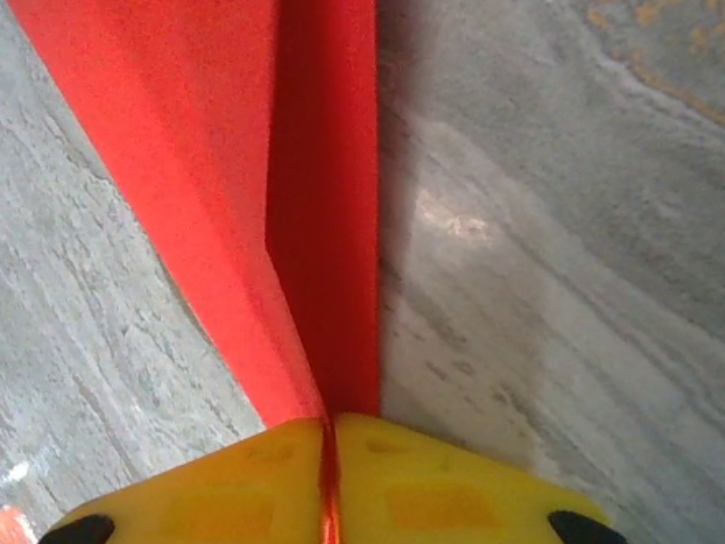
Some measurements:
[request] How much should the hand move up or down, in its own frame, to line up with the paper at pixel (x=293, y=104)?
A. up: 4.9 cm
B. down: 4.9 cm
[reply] A
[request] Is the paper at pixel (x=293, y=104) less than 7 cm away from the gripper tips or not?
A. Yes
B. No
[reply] A
